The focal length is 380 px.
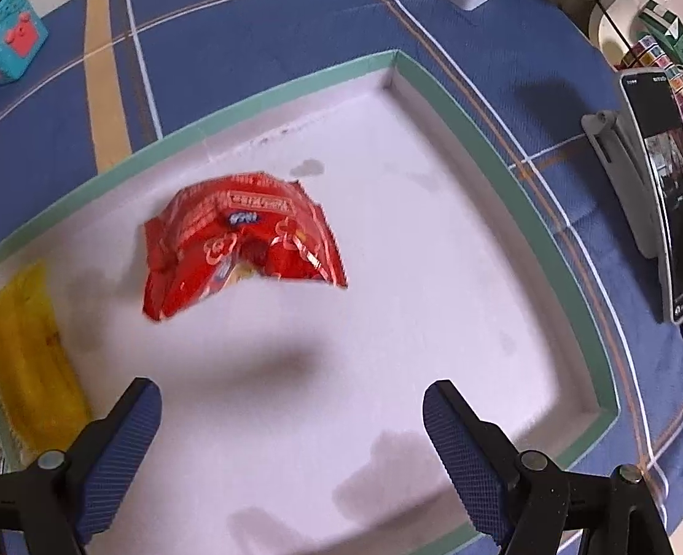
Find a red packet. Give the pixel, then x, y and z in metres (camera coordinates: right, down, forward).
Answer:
(238, 244), at (-0.037, -0.012, 0.132)

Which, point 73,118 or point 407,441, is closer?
point 407,441

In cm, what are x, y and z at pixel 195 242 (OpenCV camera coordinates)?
(-5.4, -1.3, 13.2)

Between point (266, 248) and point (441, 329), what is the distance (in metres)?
0.09

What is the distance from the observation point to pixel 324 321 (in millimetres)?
173

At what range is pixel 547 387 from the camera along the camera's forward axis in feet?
0.56

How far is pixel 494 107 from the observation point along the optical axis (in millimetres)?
215

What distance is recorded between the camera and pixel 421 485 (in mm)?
156

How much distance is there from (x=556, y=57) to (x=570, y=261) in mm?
185

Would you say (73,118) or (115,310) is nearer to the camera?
(115,310)

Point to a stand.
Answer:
(625, 183)

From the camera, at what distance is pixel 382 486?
0.15m

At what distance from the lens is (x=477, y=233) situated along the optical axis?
0.618ft

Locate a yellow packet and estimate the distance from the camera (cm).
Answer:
(26,362), 11.8 cm

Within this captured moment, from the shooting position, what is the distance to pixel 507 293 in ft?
0.59

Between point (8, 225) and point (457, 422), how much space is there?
0.893ft

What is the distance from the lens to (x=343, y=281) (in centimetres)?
14.9

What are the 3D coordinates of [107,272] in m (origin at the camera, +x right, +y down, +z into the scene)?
(-0.123, -0.003, 0.171)

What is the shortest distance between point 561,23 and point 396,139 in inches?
10.04

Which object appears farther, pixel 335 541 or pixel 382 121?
pixel 382 121
